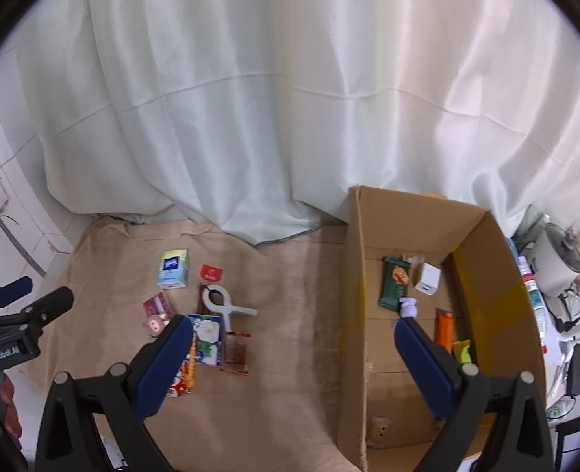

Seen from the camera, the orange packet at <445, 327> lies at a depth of 0.30 m.
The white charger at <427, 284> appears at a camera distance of 0.36 m.
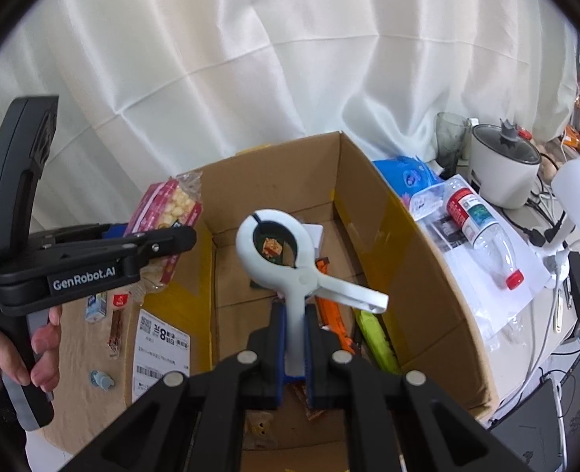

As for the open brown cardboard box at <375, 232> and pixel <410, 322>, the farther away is the open brown cardboard box at <375, 232>.
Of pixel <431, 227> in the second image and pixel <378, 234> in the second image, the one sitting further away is pixel <431, 227> in the second image.
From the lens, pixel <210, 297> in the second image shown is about 0.30 m away.
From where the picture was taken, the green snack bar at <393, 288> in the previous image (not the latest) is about 0.36 m away.
